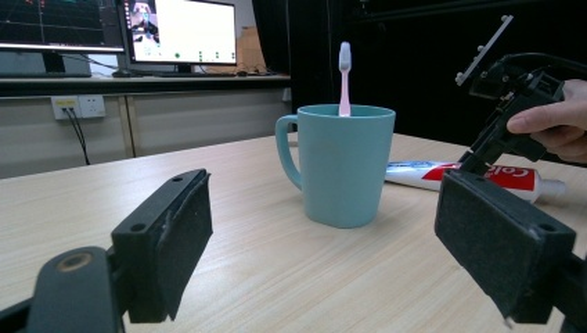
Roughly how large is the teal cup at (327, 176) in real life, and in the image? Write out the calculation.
Physical size ≈ 12.2 cm
Endpoints: (322, 222), (337, 104)
Size in pixels = √((337 − 322)² + (222 − 104)²) = 119 px
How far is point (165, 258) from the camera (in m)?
0.068
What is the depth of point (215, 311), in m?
0.177
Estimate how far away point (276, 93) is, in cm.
178.7
